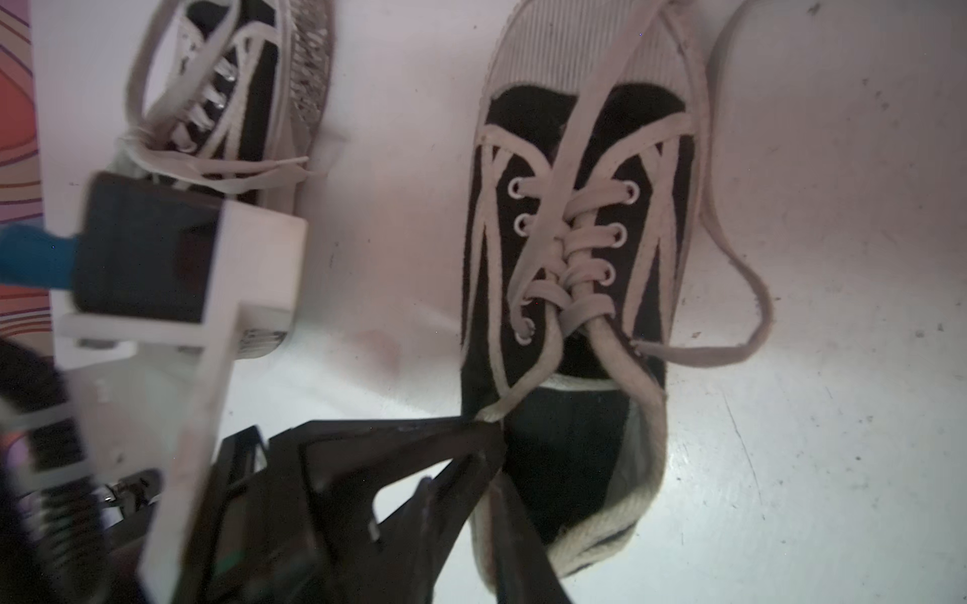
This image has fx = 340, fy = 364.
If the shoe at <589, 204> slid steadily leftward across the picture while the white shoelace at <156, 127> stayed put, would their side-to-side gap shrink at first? yes
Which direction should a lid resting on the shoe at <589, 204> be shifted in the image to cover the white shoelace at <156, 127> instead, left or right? left
